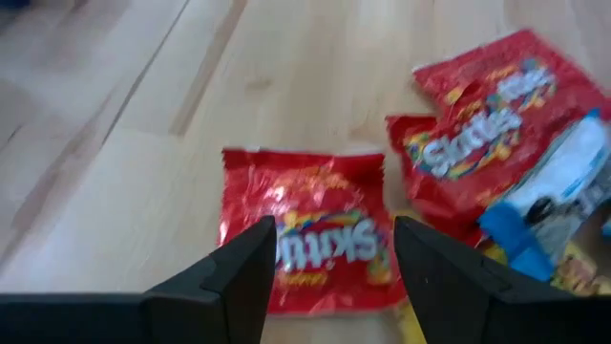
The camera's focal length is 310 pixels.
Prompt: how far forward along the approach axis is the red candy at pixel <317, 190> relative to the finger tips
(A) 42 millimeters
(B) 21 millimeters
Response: B

